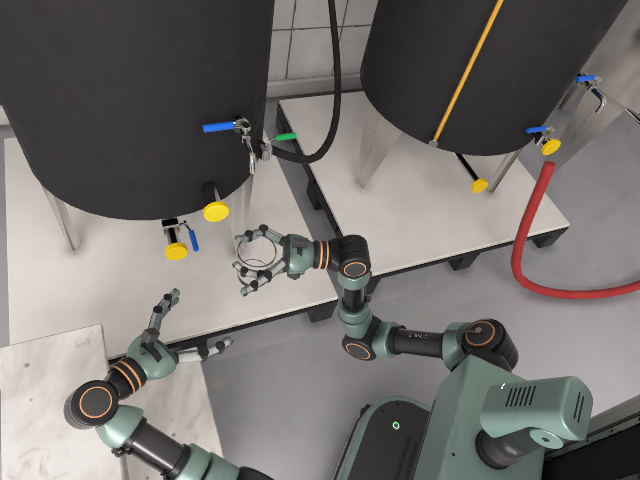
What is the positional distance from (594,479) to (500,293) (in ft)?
3.914

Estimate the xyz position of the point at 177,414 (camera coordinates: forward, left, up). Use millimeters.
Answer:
(1165, 349, -427)

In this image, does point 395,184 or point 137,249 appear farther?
point 395,184

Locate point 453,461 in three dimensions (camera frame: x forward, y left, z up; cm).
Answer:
(80.1, -22.5, -37.3)

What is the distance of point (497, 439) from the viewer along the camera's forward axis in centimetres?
76.2

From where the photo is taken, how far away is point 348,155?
1957 millimetres

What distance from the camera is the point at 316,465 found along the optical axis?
138.1cm

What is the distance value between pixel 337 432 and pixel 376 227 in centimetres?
71.9

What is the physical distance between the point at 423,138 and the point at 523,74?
34.2 centimetres

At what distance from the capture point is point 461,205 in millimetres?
1894

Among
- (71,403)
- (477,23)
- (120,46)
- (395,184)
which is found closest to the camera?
(71,403)

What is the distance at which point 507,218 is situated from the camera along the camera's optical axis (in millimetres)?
1893

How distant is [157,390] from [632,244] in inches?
81.69

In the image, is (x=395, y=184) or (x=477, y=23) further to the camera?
(x=395, y=184)

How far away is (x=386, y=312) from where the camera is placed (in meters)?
1.722

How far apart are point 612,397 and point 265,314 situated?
4.109ft

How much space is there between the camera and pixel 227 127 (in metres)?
0.991

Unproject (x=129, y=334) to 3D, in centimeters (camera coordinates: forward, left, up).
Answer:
(136.5, 54.6, -27.1)

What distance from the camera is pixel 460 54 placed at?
128.5 cm

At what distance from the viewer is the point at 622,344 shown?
1.809m

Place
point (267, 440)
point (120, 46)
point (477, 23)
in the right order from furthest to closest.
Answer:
1. point (267, 440)
2. point (477, 23)
3. point (120, 46)

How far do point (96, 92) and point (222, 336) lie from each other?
3.013ft

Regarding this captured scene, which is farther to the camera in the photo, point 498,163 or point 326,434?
point 498,163
